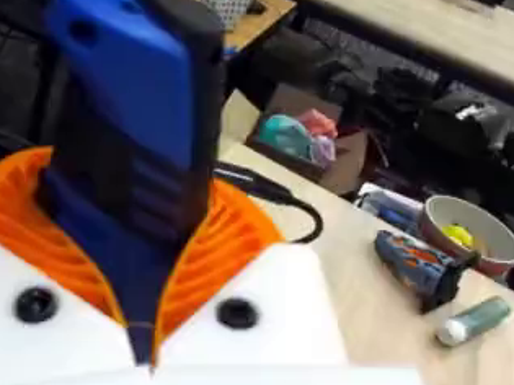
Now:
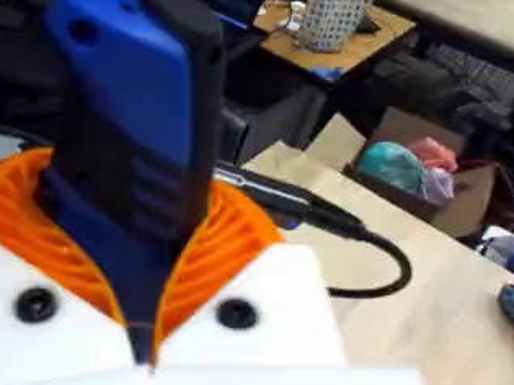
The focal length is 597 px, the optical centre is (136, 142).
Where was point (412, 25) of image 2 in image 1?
[293, 4]
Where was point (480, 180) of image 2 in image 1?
[356, 144]
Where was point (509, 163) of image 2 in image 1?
[375, 125]
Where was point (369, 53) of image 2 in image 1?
[259, 31]
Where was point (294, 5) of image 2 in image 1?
out of view
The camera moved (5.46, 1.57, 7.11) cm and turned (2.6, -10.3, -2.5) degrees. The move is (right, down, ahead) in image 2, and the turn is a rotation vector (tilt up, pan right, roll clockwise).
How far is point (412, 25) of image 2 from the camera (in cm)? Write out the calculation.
In image 1: (293, 4)
Lens distortion: small
Without the rotation = (293, 4) rotated by (-2.6, 10.3, 2.5) degrees = (418, 34)
Parallax in y = 34 - 25 = 9 px, too small to triangulate
Depth ≈ 168.0 cm
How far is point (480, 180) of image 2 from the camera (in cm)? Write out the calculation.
In image 1: (356, 144)
Lens distortion: small
Without the rotation = (356, 144) rotated by (-2.6, 10.3, 2.5) degrees = (488, 186)
Parallax in x = 488 - 480 = 8 px, too small to triangulate
Depth ≈ 99.9 cm
